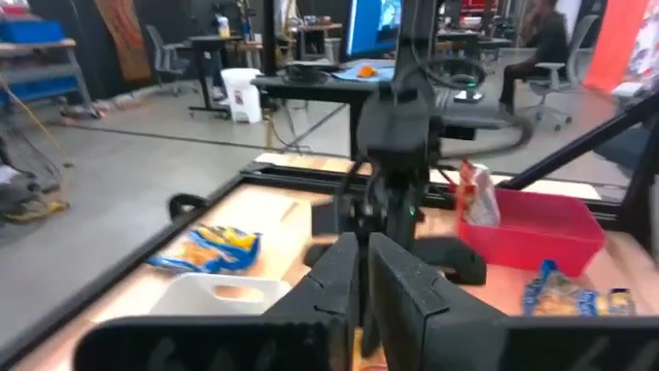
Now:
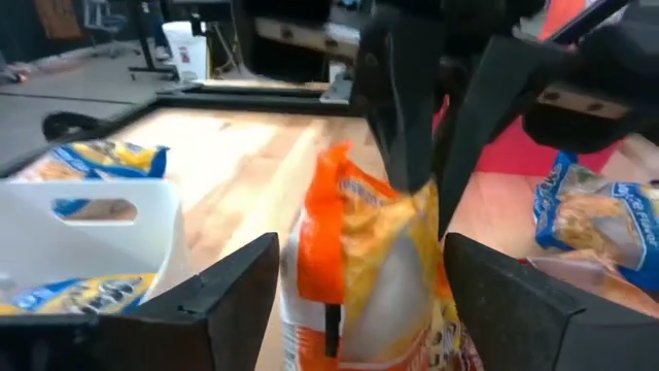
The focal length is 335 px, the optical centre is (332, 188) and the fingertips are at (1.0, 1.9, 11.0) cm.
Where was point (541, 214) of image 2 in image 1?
[525, 309]
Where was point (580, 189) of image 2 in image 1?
[558, 290]
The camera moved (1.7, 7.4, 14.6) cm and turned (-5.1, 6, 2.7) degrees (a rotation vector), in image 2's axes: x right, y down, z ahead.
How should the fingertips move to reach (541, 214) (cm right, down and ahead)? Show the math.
In image 1: (525, 309)
Lens distortion: small
Without the rotation = (525, 309) rotated by (5.1, -6, -2.7) degrees = (481, 263)
Parallax in x = 481 - 541 = -60 px
Pixels from centre = 481 - 332 = 149 px
Depth = (focal length * move right - pixels from centre * move ahead) / parallax = (335 * 1.7 - 149 * 14.6) / (-60) = (569.5 - 2175.4) / (-60) = -1605.9 / (-60) = 26.8 cm
Right of the camera ~ 16.9 cm
Down from the camera ~ 2.1 cm
Offset = (right, down, depth) - fingertips = (16.9, 2.1, 26.8) - (1.0, 1.9, 11.0) = (15.9, 0.2, 15.8) cm
Is that point where the fingertips would close? no
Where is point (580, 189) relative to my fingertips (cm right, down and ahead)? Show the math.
In image 1: (558, 290)
Lens distortion: small
Without the rotation = (558, 290) rotated by (5.1, -6, -2.7) degrees = (510, 244)
Parallax in x = 510 - 580 = -70 px
Pixels from centre = 510 - 332 = 178 px
Depth = (focal length * move right - pixels from centre * move ahead) / parallax = (335 * 1.7 - 178 * 14.6) / (-70) = (569.5 - 2598.8) / (-70) = -2029.3 / (-70) = 29.0 cm
Right of the camera ~ 21.8 cm
Down from the camera ~ 0.0 cm
Offset = (right, down, depth) - fingertips = (21.8, 0.0, 29.0) - (1.0, 1.9, 11.0) = (20.8, -1.9, 18.0) cm
Is that point where the fingertips would close? no
